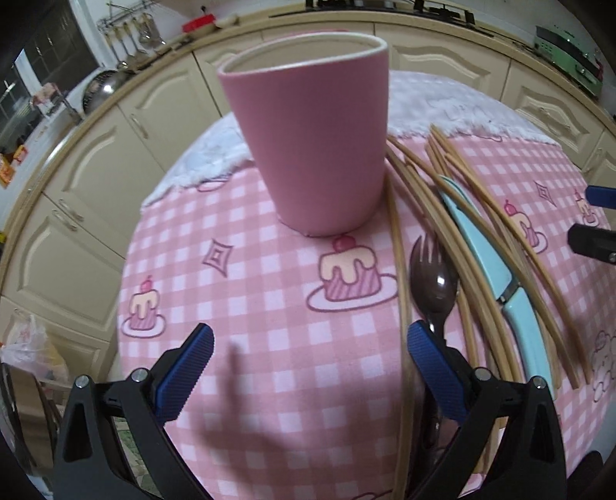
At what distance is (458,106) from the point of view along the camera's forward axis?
0.205 meters

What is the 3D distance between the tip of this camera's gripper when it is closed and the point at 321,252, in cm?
4.3

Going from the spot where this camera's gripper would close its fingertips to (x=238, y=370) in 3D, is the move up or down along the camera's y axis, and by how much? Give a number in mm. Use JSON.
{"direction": "down", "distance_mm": 31}

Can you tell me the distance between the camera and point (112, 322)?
0.823m

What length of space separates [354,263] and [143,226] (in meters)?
0.203

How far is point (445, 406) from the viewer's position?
2.61 inches

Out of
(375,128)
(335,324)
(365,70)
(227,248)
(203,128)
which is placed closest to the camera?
(365,70)

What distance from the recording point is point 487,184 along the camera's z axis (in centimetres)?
15.4

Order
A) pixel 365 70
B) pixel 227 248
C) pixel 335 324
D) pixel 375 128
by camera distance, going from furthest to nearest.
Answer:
pixel 227 248, pixel 335 324, pixel 375 128, pixel 365 70

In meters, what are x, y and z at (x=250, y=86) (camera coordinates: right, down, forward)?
(-0.022, -0.064, 0.069)

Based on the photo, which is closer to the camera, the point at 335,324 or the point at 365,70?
the point at 365,70

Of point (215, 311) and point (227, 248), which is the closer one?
point (215, 311)

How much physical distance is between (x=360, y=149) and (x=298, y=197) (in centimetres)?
4.2

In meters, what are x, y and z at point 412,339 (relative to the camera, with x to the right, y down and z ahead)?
(0.051, 0.041, 0.104)

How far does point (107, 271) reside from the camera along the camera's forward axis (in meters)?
0.758

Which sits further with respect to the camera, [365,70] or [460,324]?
[460,324]

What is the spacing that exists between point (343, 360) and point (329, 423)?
0.036 metres

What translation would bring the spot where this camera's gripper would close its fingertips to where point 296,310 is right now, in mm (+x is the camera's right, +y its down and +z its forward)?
(-8, -4, 4)

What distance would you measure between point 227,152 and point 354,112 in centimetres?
17.5

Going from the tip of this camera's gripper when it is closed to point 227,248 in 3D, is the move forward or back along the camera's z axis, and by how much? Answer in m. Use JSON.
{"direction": "forward", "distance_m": 0.032}

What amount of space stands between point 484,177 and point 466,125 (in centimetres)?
7.9

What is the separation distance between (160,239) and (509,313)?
0.885 feet

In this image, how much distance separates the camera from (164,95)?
0.687 meters

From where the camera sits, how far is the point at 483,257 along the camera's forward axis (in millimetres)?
120

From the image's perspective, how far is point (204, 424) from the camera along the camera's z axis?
0.108m

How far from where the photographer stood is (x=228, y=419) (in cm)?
10.9

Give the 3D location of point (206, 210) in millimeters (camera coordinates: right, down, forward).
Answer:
(-88, -39, 184)
